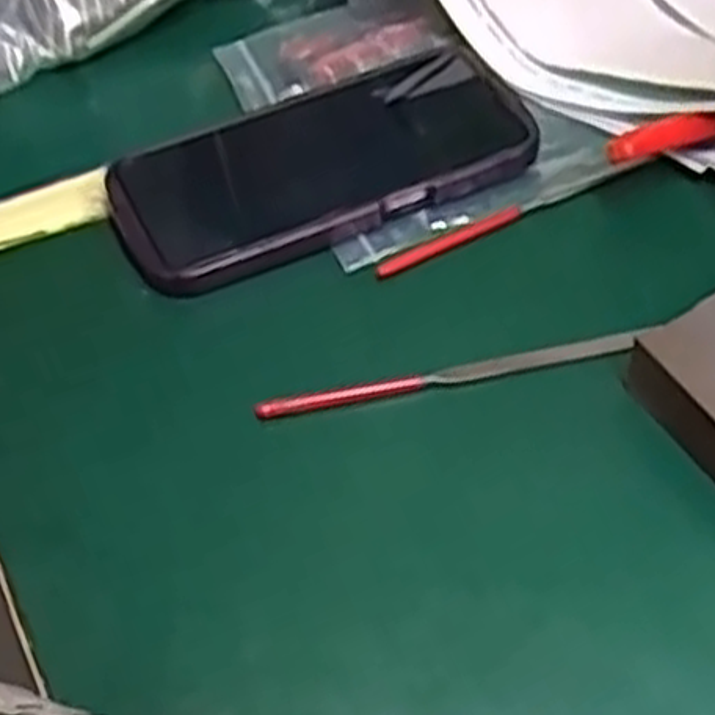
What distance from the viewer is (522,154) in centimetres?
47.0

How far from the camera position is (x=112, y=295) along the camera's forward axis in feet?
1.449

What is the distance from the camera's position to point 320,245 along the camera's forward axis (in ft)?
1.471

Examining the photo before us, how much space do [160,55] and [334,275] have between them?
0.646ft

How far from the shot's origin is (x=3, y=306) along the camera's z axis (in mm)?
444

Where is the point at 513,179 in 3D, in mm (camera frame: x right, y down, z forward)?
(64, -72, 474)

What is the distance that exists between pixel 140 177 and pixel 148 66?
0.414 feet

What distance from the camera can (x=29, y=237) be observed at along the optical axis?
468 mm

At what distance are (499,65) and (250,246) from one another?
163 millimetres

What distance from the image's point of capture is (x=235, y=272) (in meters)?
0.440

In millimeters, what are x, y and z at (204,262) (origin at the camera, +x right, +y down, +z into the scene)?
(-58, -35, 437)

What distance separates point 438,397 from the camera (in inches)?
15.71

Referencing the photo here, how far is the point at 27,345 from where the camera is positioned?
1.400ft

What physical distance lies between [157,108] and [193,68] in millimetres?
28

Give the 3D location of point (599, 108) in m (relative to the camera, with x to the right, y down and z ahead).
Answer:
(0.104, -0.106, 0.495)

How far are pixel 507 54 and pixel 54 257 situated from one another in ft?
0.731

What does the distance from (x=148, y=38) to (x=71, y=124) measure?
58mm

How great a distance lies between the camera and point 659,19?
536 millimetres
